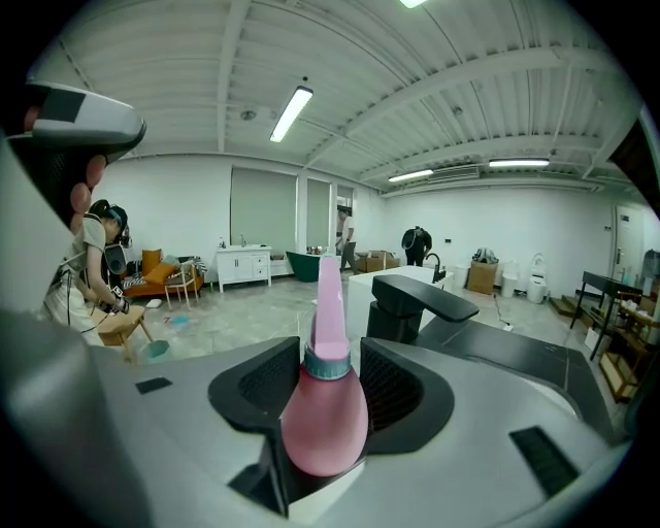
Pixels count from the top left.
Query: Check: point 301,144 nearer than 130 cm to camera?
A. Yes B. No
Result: B
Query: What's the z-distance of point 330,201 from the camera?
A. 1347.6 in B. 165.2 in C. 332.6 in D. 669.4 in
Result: B
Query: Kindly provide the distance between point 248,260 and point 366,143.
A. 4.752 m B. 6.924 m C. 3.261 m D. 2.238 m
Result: C
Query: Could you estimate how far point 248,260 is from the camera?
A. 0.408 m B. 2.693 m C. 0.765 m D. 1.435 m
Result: B
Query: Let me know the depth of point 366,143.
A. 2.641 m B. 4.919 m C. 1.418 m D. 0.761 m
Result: A
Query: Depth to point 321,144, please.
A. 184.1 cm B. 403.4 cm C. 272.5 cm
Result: C
